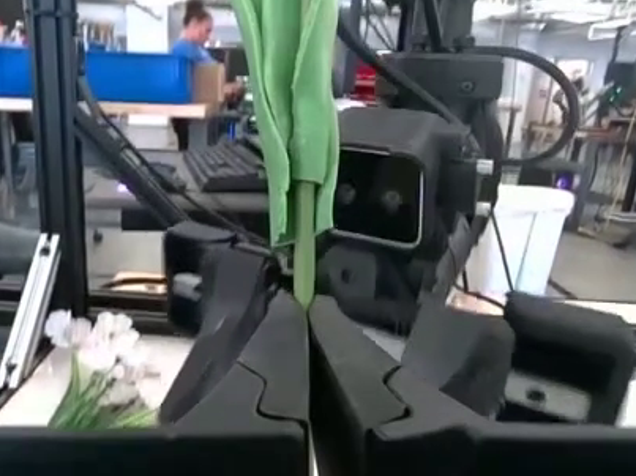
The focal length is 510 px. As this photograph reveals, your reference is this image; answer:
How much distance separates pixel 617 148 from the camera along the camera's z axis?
13.908 ft

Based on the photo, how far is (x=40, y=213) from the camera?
465 mm

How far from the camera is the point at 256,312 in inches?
7.44

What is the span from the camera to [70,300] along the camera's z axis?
1.601 ft

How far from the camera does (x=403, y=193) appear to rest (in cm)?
19.6

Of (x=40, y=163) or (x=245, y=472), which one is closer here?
(x=245, y=472)

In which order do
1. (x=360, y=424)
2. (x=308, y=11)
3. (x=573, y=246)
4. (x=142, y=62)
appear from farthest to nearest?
1. (x=573, y=246)
2. (x=142, y=62)
3. (x=308, y=11)
4. (x=360, y=424)

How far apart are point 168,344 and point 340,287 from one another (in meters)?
0.337

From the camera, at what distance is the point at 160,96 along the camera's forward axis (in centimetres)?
214.7

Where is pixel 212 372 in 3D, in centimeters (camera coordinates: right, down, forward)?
(-3.4, 4.3, 15.9)

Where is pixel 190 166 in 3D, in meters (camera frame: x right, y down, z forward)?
(-0.277, -0.155, 1.072)

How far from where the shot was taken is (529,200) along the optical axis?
2811 mm

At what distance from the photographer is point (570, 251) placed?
3772 millimetres

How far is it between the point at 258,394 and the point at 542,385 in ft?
0.499

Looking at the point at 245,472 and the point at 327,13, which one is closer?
the point at 245,472

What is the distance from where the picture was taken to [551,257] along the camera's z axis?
9.609ft

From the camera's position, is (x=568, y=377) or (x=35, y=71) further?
(x=35, y=71)

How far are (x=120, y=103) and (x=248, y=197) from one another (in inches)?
59.71

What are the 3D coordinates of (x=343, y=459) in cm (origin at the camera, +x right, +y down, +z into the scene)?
(0.3, 3.2, 7.4)

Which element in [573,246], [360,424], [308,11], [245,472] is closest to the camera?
[245,472]

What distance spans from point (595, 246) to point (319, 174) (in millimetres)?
4334

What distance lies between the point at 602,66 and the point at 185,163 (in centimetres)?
418.8

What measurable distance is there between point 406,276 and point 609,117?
4.712 m
